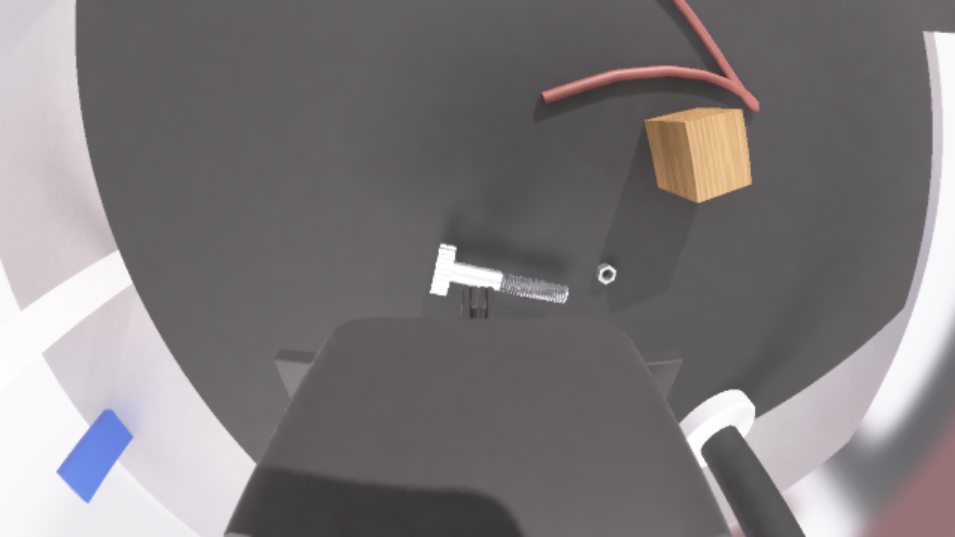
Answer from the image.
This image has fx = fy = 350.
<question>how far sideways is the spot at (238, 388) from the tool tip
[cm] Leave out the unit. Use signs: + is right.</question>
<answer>-18.2</answer>
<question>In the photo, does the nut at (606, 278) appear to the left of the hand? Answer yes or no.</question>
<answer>No</answer>
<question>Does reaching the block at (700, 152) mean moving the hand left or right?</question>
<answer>right</answer>
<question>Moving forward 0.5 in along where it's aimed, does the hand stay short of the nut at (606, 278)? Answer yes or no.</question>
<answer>Yes</answer>
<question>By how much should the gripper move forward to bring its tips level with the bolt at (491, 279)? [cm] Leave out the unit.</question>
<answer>1.4</answer>
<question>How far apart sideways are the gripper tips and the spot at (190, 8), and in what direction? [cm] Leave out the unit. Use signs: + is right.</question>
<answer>-16.4</answer>
